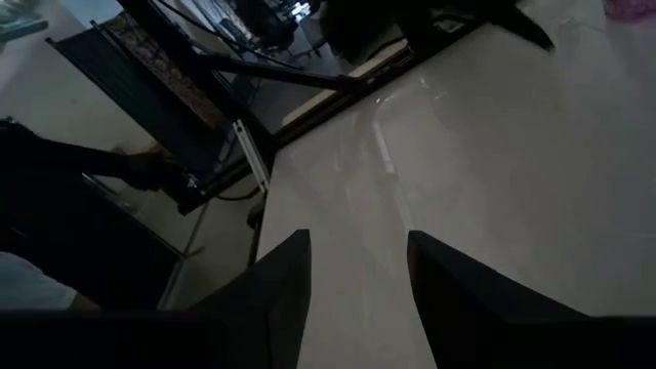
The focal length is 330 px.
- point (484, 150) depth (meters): 0.354
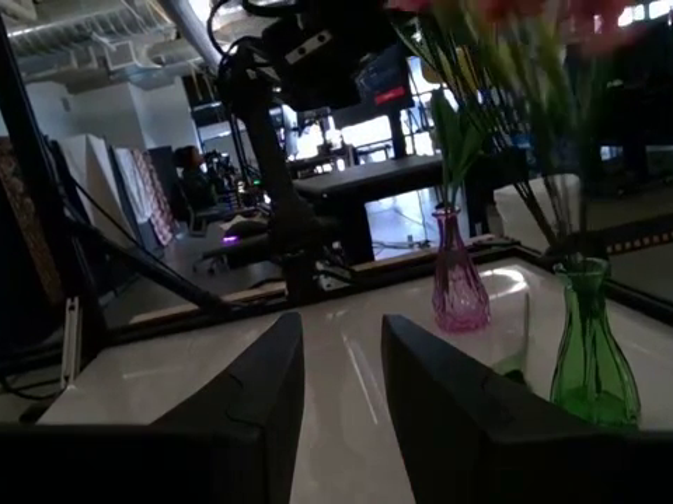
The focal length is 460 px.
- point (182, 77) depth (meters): 5.094
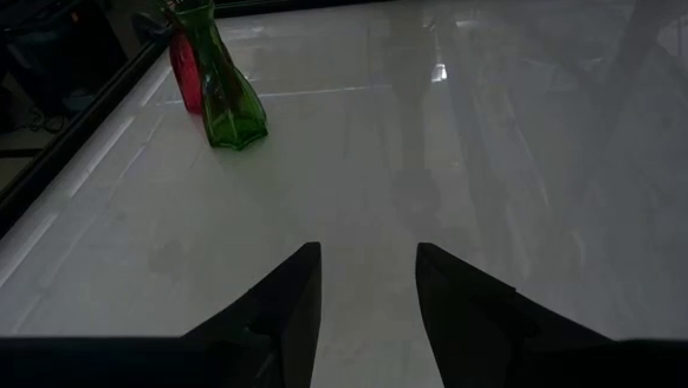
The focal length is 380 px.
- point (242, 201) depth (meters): 0.321
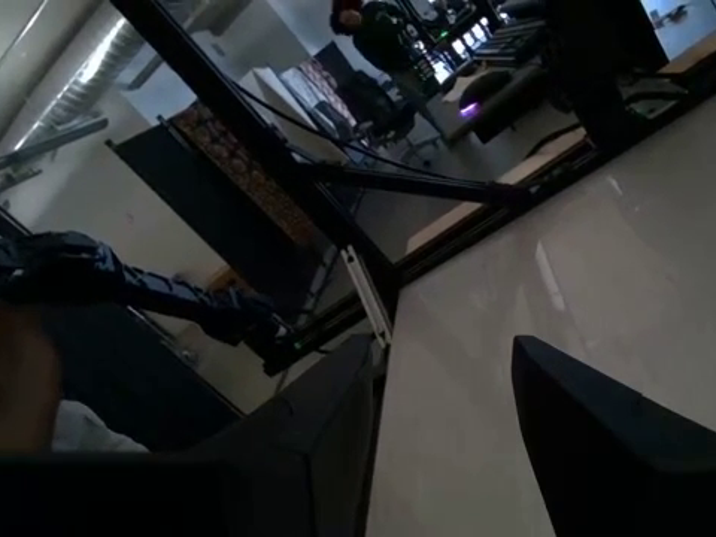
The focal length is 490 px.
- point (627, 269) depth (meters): 0.406
